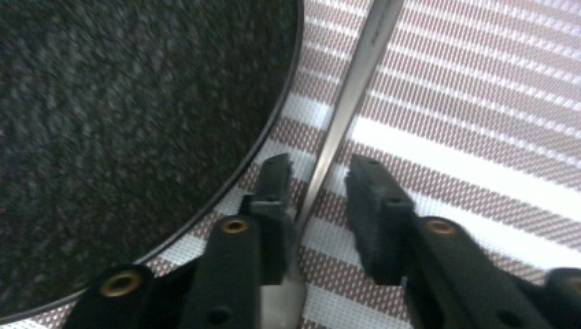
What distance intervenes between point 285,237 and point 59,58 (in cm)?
11.7

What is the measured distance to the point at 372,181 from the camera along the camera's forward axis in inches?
3.12

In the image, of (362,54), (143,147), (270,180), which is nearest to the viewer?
(270,180)

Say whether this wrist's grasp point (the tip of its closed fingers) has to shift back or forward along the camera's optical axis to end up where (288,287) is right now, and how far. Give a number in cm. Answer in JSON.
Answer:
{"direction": "back", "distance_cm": 2.5}

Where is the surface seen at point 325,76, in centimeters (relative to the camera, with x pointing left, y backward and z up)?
(-1.5, -12.7, 3.7)

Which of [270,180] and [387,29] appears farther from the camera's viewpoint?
[387,29]

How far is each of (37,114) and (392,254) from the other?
13.2 cm

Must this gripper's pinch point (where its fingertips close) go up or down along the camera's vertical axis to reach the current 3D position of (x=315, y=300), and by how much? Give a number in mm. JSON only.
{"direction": "down", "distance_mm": 41}

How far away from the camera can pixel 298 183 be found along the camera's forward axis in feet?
0.38

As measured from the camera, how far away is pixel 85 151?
0.11 m

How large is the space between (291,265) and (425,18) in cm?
12.4

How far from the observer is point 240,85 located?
10.6cm

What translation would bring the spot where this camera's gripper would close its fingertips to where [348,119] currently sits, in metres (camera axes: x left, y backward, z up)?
(-0.015, -0.008, 0.024)

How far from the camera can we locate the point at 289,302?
84 millimetres

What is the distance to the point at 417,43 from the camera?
0.13m

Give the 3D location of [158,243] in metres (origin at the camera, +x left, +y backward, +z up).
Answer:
(0.038, -0.085, -0.023)

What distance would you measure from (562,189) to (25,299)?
0.603 ft

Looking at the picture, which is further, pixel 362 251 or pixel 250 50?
pixel 250 50

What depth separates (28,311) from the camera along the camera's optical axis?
0.08 m

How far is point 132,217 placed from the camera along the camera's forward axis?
0.300 ft

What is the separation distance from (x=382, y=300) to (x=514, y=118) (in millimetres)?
92

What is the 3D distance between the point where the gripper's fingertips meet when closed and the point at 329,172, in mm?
8

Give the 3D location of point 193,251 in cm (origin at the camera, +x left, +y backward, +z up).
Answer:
(3.2, -9.9, -2.9)

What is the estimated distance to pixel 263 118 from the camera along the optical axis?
3.79 inches

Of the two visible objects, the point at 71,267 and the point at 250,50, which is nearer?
the point at 71,267

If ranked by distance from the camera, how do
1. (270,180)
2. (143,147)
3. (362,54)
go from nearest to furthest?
(270,180) < (143,147) < (362,54)

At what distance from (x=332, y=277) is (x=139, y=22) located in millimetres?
125
